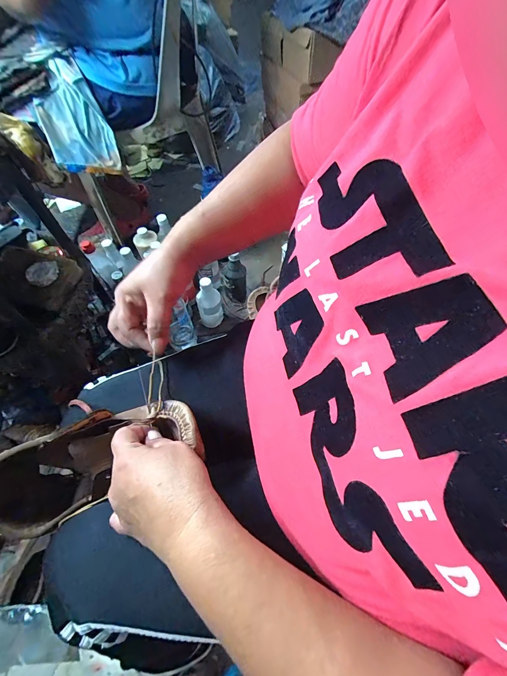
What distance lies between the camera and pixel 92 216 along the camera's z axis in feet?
3.923

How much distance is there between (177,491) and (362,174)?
24.3 centimetres

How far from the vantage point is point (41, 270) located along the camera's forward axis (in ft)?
1.796

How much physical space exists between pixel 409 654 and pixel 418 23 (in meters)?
0.332

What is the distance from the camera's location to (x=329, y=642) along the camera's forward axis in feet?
0.516

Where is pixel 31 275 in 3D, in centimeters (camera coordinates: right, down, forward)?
(-40.6, -11.4, 53.6)

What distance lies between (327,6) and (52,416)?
4.047 feet

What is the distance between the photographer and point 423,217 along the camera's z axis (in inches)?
5.86

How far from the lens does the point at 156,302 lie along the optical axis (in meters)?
0.298

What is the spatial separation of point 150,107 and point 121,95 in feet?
0.253

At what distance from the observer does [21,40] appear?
0.640 metres

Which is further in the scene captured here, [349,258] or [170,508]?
[170,508]

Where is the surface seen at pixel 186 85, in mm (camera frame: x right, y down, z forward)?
(-184, -694, 803)

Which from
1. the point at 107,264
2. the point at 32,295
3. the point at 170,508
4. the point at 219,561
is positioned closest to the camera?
the point at 219,561

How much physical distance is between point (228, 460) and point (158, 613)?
5.36 inches

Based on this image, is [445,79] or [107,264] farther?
[107,264]

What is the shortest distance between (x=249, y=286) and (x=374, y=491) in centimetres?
89.7

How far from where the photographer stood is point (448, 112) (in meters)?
0.141

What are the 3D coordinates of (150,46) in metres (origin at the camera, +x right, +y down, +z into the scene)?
(-0.242, -0.683, 0.686)

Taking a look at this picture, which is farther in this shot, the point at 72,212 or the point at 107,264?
the point at 72,212

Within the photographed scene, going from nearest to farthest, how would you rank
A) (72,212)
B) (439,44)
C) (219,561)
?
(439,44)
(219,561)
(72,212)

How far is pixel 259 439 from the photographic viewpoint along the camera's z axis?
253mm

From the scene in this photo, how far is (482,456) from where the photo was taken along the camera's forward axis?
10.6 centimetres
